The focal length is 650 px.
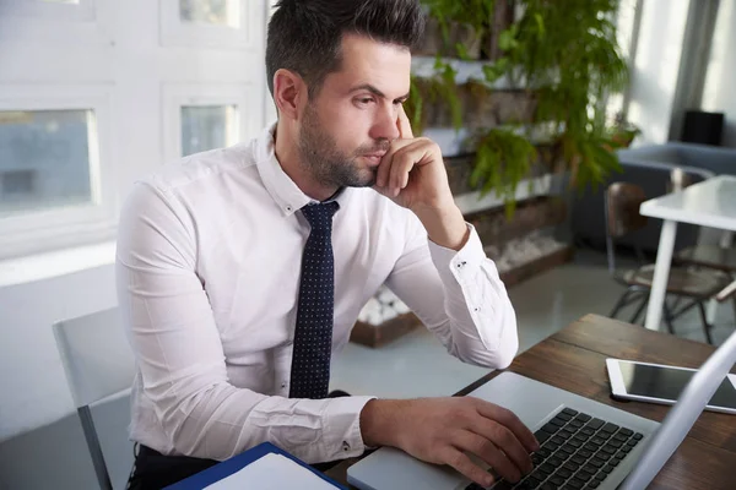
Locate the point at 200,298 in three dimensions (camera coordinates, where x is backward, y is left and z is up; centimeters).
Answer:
(-107, 27, -9)

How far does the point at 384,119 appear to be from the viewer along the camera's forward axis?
3.78 ft

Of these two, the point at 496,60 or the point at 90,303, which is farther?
the point at 496,60

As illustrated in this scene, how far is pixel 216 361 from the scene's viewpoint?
3.45 ft

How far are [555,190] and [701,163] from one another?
1.72 metres

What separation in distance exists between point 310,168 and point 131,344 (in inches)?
17.6

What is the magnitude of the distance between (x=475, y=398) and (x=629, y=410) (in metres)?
0.30

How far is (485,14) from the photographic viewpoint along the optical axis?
3.33 meters

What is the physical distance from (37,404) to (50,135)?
757mm

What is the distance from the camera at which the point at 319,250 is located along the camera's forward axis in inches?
48.2

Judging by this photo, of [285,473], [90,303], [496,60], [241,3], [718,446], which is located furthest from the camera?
[496,60]

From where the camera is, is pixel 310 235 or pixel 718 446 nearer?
pixel 718 446

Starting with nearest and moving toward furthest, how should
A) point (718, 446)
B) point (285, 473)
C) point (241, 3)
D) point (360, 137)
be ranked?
point (285, 473), point (718, 446), point (360, 137), point (241, 3)

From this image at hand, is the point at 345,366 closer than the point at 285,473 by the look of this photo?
No

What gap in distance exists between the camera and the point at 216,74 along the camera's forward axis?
7.18ft

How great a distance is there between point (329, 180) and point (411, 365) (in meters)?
1.75

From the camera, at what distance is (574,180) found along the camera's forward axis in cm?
438

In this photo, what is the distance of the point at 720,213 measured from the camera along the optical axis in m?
2.52

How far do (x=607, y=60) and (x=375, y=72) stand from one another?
3.28m

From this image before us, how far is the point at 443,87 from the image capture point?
3.13 m

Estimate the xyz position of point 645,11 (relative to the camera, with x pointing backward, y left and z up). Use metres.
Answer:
(-6.40, -2.73, 2.29)

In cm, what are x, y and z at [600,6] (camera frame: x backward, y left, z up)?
(-377, -134, 138)

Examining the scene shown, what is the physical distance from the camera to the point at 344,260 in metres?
1.34
